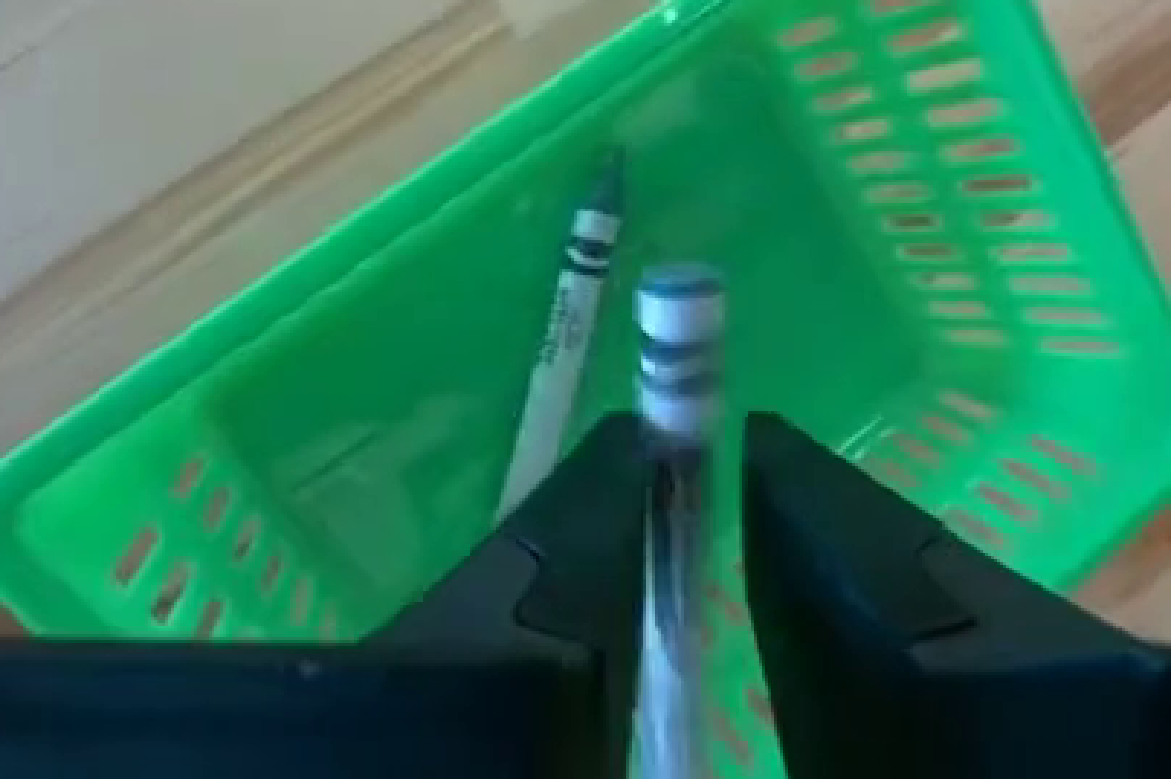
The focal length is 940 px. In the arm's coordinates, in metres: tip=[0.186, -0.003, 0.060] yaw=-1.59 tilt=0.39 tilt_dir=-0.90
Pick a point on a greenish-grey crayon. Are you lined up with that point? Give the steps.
Greenish-grey crayon: at (676, 363)
Going straight down, the gripper lands at: (563, 366)
Offset right in the picture ≈ -0.006 m (measured in the arm's xy plane; from this camera angle, the point appears right of the landing spot)
Offset up in the picture ≈ 0.013 m
Picture right, in the arm's axes = (cos(yaw), sin(yaw)) = (cos(-1.59), sin(-1.59)) = (-0.019, -1.000)
Picture up, in the arm's axes = (-sin(yaw), cos(yaw)) = (1.000, -0.019)
Move = offset right × picture right + offset up × picture up = -0.006 × (-0.019, -1.000) + 0.013 × (1.000, -0.019) = (0.013, 0.006) m
Goal = tip + move = (0.186, -0.003) + (0.013, 0.006) = (0.199, 0.003) m
Distance to move = √(0.013² + 0.006²) = 0.014 m
Lined up (within 0.02 m)? 0.014 < 0.02, so yes
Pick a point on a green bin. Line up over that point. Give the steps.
Green bin: at (1001, 259)
Going straight down, the gripper lands at: (563, 366)
Offset right in the picture ≈ 0.073 m
Offset up in the picture ≈ 0.019 m
Picture right, in the arm's axes = (cos(yaw), sin(yaw)) = (cos(-1.59), sin(-1.59)) = (-0.019, -1.000)
Picture up, in the arm's axes = (-sin(yaw), cos(yaw)) = (1.000, -0.019)
Move = offset right × picture right + offset up × picture up = 0.073 × (-0.019, -1.000) + 0.019 × (1.000, -0.019) = (0.018, -0.073) m
Goal = tip + move = (0.186, -0.003) + (0.018, -0.073) = (0.204, -0.076) m
Distance to move = √(0.018² + (-0.073)²) = 0.075 m
Lined up to begin with (within 0.02 m)? 0.075 ≥ 0.02, so no
